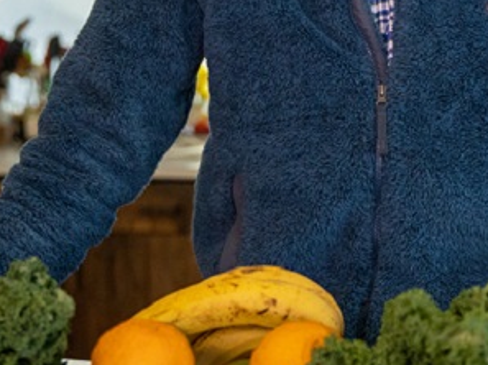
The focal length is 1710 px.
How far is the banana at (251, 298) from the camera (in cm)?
144.6
